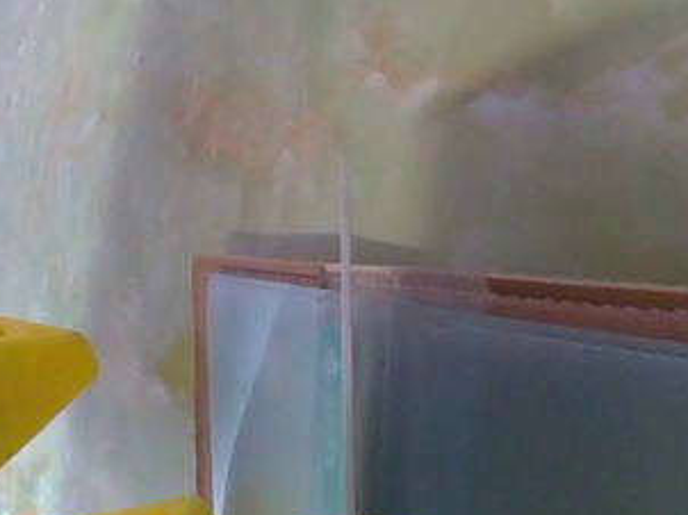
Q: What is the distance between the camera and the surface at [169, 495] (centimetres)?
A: 23.4
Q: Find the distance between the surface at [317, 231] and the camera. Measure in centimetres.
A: 16.8
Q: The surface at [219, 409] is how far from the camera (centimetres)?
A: 18.4
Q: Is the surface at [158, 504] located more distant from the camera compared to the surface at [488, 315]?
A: Yes
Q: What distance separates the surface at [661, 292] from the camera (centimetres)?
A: 9.4
